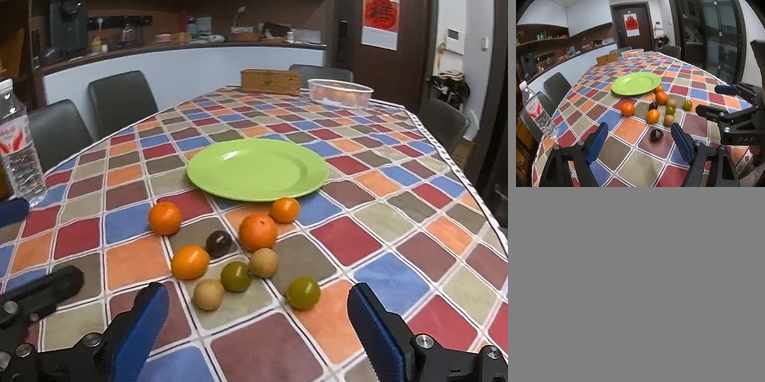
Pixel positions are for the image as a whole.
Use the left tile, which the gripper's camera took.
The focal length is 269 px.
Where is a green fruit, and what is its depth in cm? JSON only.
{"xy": [236, 276], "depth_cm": 22.5}
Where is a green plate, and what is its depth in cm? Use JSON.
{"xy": [258, 168], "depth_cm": 43.4}
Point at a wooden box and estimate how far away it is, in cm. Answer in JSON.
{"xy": [270, 82], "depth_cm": 103.3}
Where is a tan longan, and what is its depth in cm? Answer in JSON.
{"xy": [207, 294], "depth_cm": 20.9}
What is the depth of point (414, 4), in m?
1.567
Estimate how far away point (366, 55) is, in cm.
200.7
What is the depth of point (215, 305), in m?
0.211
